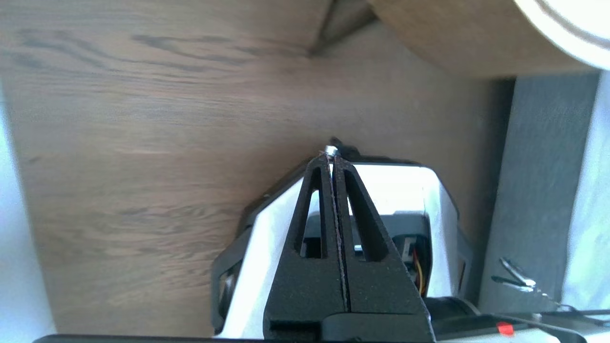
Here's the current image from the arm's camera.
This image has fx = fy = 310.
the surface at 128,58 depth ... 0.677 metres
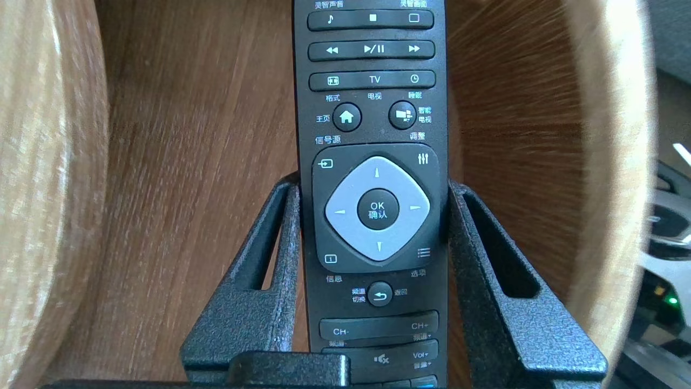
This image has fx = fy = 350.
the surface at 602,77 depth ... 0.108 metres
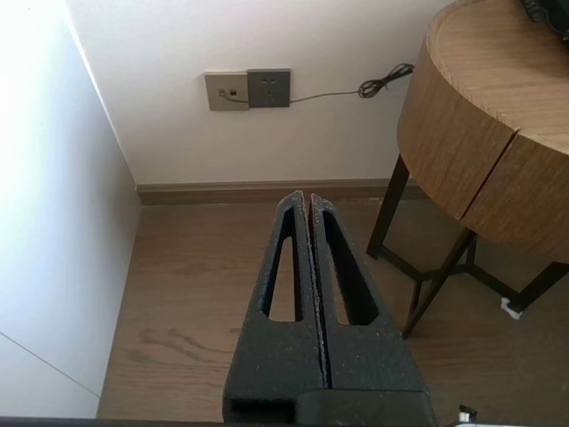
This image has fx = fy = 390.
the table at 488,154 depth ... 0.431 metres
